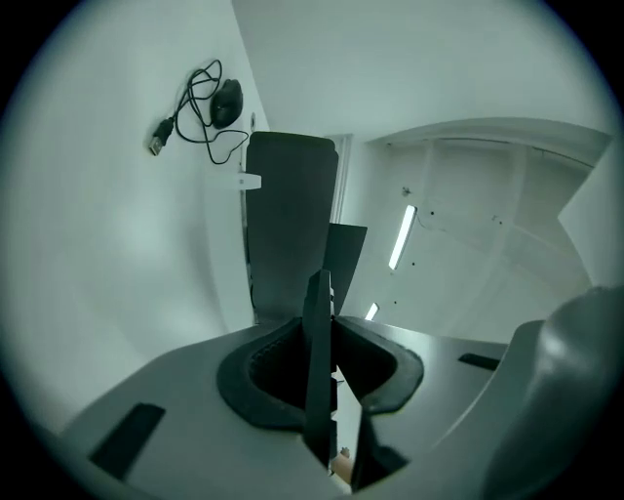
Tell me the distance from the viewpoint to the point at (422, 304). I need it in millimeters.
About 2512 millimeters.
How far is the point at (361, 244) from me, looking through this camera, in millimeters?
Maybe 635 millimeters.
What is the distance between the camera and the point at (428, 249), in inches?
The depth is 94.3 inches.
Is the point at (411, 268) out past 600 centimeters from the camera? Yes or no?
No.
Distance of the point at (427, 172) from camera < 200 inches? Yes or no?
Yes.
